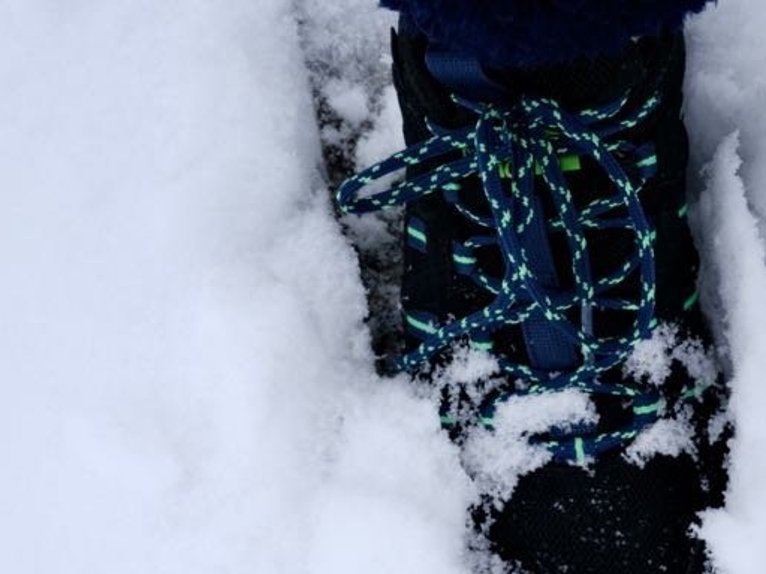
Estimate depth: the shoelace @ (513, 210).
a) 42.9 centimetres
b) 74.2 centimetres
a
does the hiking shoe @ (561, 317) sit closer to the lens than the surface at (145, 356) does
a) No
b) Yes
b
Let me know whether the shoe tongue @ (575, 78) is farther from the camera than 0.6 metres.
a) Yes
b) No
b
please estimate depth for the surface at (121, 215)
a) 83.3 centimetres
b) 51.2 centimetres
b
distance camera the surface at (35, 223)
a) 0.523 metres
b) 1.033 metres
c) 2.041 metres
a
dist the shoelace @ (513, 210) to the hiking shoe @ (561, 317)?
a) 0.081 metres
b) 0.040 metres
b
